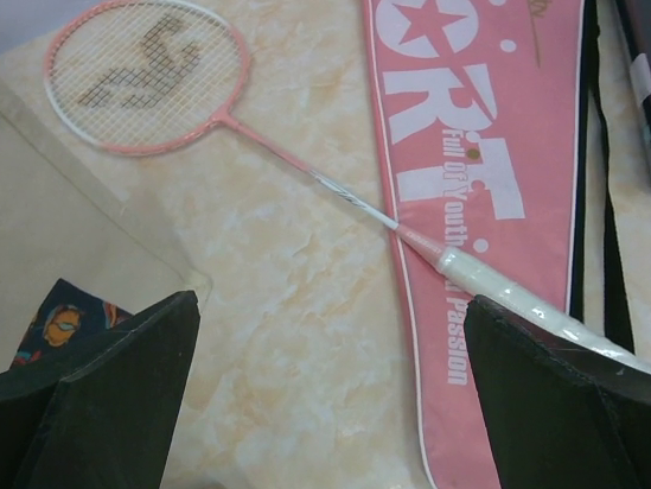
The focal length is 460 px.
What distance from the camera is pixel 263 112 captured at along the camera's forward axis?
464mm

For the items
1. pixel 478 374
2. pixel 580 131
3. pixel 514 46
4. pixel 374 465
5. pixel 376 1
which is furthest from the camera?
pixel 376 1

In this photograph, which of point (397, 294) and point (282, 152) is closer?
point (397, 294)

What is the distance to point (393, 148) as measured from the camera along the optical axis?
0.419 metres

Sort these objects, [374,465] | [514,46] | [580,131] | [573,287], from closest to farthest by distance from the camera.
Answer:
[374,465] < [573,287] < [580,131] < [514,46]

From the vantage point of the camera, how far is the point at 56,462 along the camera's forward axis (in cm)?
7.5

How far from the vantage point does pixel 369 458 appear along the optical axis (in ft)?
1.101

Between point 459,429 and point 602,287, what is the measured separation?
6.52 inches

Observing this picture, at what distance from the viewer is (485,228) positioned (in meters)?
0.382

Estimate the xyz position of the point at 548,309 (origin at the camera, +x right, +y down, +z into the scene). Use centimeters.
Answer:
(16.4, 4.7, 33.8)

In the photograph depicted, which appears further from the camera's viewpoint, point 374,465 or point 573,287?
point 573,287

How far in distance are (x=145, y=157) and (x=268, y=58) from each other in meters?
0.165

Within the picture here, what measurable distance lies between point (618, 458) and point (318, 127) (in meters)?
0.411

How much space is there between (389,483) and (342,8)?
46.7cm

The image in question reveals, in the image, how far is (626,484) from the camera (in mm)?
67

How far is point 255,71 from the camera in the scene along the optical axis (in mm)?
485

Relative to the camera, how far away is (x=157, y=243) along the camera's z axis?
1.096 ft

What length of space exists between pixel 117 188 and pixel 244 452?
271 millimetres

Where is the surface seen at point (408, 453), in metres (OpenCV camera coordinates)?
(0.060, 0.152, 0.334)

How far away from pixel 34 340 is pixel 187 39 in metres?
0.387

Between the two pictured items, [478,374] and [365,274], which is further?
[365,274]

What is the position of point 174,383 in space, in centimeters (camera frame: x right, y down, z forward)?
(-4.3, 3.9, 13.0)

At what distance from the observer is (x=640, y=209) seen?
0.390 m
